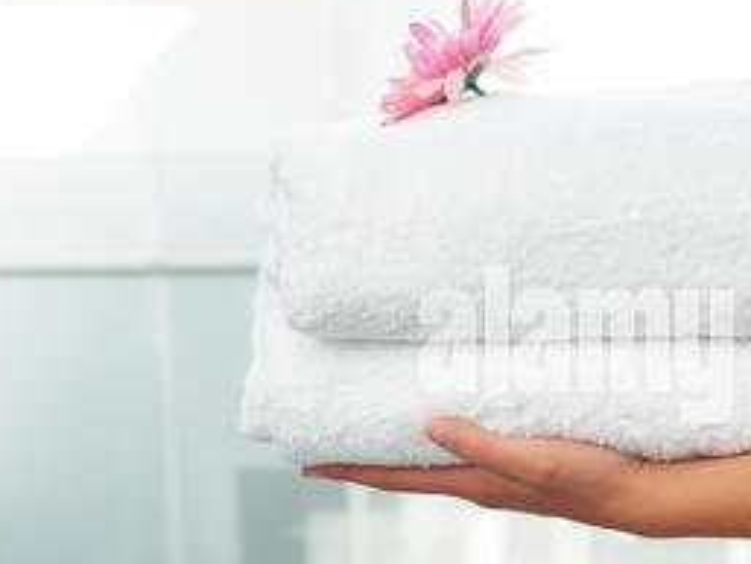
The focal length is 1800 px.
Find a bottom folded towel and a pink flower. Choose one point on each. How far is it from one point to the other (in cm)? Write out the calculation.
Bottom folded towel: at (542, 395), depth ≈ 89.3 cm
Pink flower: at (457, 56), depth ≈ 97.4 cm
Difference across the image ≈ 18.8 cm
Depth difference = 97.4 − 89.3 = 8.1 cm
Total distance = √(difference across the image² + depth difference²) = √(18.8² + 8.1²) = 20.5 cm
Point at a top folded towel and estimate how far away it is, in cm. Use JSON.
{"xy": [571, 220], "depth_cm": 87.5}
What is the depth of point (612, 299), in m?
0.889
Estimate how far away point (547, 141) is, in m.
0.891
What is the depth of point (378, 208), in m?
0.874
